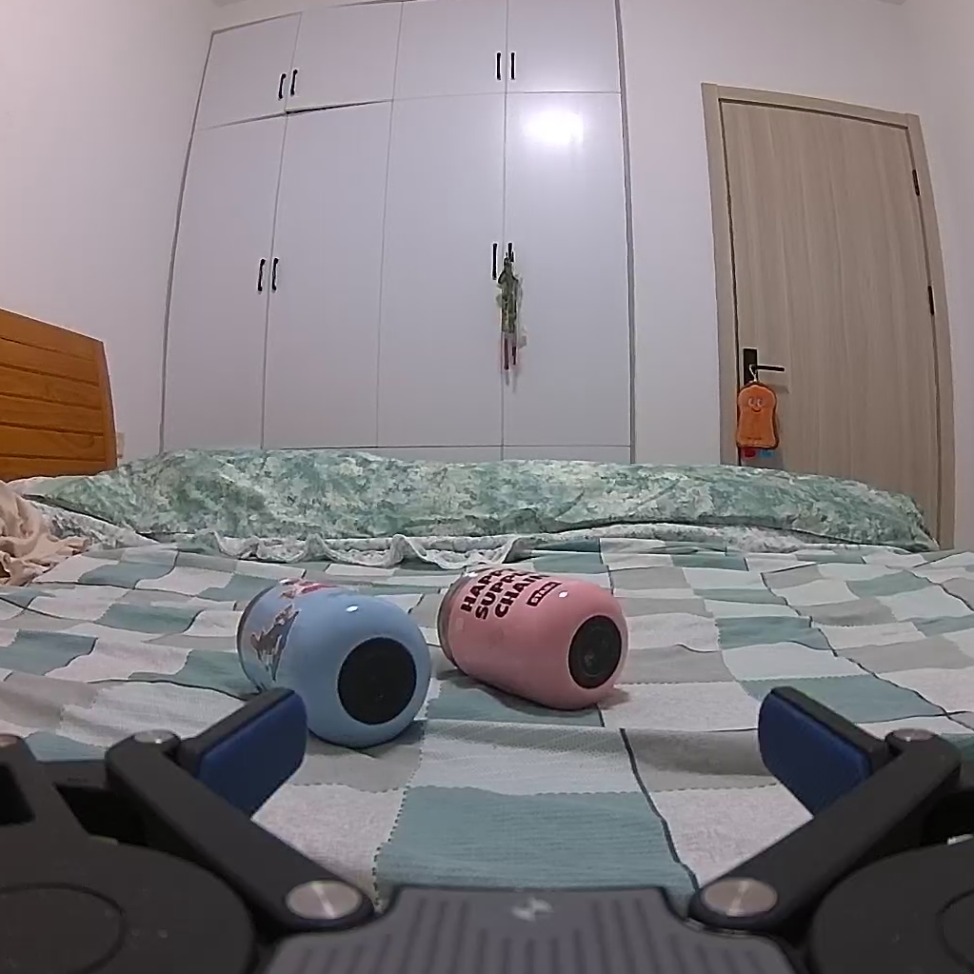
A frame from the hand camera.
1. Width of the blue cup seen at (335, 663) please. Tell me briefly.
About 7.9 cm across.
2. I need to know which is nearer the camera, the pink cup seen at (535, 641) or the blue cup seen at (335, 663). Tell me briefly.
Should be the blue cup.
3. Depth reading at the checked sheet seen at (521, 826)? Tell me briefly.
I'd estimate 25.4 cm.
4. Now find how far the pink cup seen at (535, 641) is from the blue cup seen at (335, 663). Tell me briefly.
12.6 cm or so.
